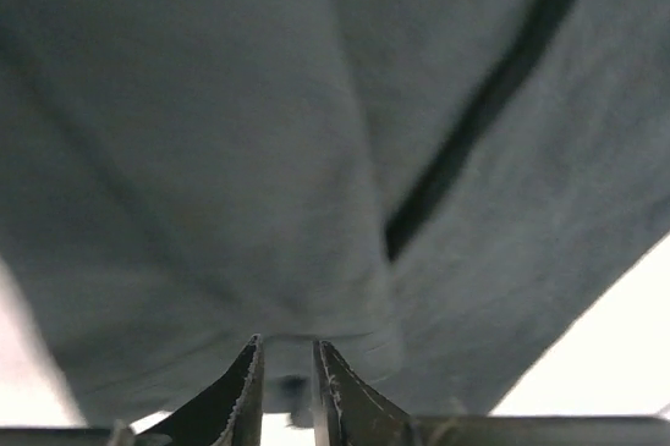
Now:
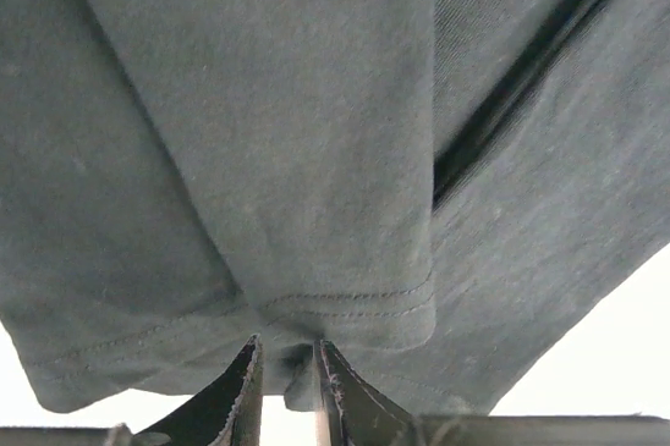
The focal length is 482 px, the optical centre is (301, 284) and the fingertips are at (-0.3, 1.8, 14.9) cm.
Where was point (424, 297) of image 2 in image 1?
[388, 336]
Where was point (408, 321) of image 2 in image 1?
[377, 357]
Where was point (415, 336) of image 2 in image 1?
[385, 369]
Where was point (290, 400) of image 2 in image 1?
[293, 416]
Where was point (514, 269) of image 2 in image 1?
[484, 299]
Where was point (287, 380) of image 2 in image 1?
[291, 400]
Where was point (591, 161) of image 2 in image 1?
[534, 210]
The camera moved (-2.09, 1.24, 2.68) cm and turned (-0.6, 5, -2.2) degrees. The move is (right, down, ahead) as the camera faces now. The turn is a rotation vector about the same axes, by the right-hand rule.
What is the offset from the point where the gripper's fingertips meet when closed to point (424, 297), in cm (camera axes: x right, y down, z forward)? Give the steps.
Match in image 1: (388, 336)
Lens distortion: small
Corrected for the turn = (388, 336) rotated by (0.6, -5, 2.2) degrees = (343, 333)
Disparity in x = 343 − 424 = -81 px
Pixels from centre = 343 − 301 = 42 px
Depth = (focal length × move right − pixels from centre × move ahead) ÷ disparity = (482 × (-2.09) − 42 × 2.68) ÷ (-81) = (-1007.38 − 112.56) ÷ (-81) = -1119.94 ÷ (-81) = 13.8 cm
Right of the camera = (x − centre x) × depth ÷ focal length = (424 − 301) × 13.8 ÷ 482 = 3.5 cm
Down from the camera = (y − centre y) × depth ÷ focal length = (297 − 284) × 13.8 ÷ 482 = 0.4 cm
From the fingertips = (right, down, depth) − fingertips = (3.5, 0.4, 13.8) − (-0.3, 1.8, 14.9) = (3.8, -1.4, -1.1) cm
Is that point where the fingertips would close? no
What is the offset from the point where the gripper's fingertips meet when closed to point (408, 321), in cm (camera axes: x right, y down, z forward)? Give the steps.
Match in image 1: (377, 357)
Lens distortion: small
Corrected for the turn = (377, 357) rotated by (0.6, -5, 2.2) degrees = (332, 353)
Disparity in x = 332 − 408 = -76 px
Pixels from centre = 332 − 301 = 31 px
Depth = (focal length × move right − pixels from centre × move ahead) ÷ disparity = (482 × (-2.09) − 31 × 2.68) ÷ (-76) = (-1007.38 − 83.08) ÷ (-76) = -1090.46 ÷ (-76) = 14.3 cm
Right of the camera = (x − centre x) × depth ÷ focal length = (408 − 301) × 14.3 ÷ 482 = 3.2 cm
Down from the camera = (y − centre y) × depth ÷ focal length = (321 − 284) × 14.3 ÷ 482 = 1.1 cm
From the fingertips = (right, down, depth) − fingertips = (3.2, 1.1, 14.3) − (-0.3, 1.8, 14.9) = (3.5, -0.7, -0.6) cm
Is that point where the fingertips would close? maybe
